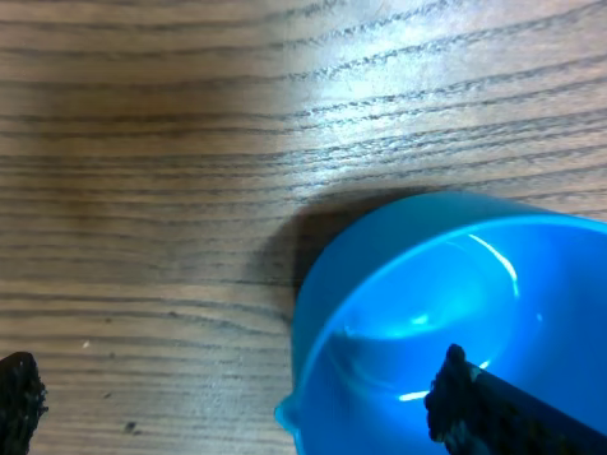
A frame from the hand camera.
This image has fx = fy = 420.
Please estimate the fingertips' distance from the blue bowl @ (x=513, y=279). A rough figure will do. Say it as you would aloud.
Answer:
Ninety-two millimetres
